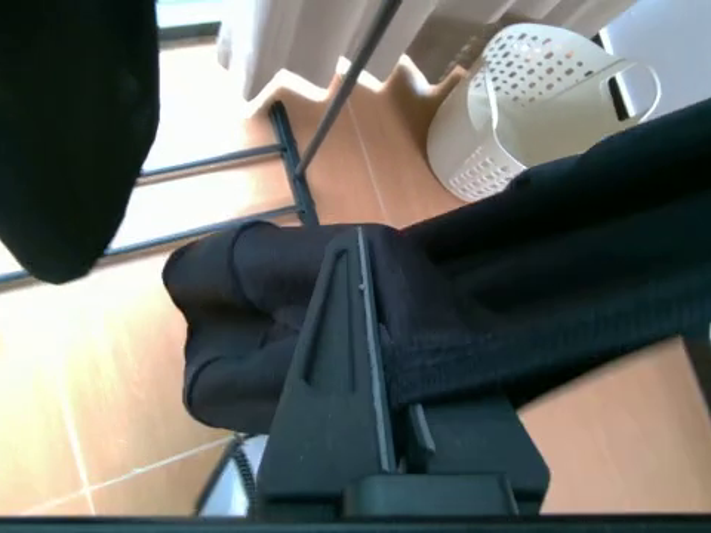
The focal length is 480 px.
Estimate the real-world distance between the point at (x=536, y=52) and the point at (x=264, y=210). Give it in feet. Round it.

3

Estimate the real-world distance between the point at (x=199, y=150) and the point at (x=425, y=200). Give it in feet. Round it.

2

Estimate the real-world distance between the point at (x=571, y=68) and the point at (x=304, y=45). Give it in feet. Round it.

2

Tell me how far into the scene the point at (x=425, y=200) sits, measured from the camera. Give it in feet. Round it.

4

depth of the point at (x=199, y=150)
Give it in feet. Round it.

4

The point at (x=449, y=184) vs the point at (x=304, y=45), which is nearer the lens?

point at (x=304, y=45)

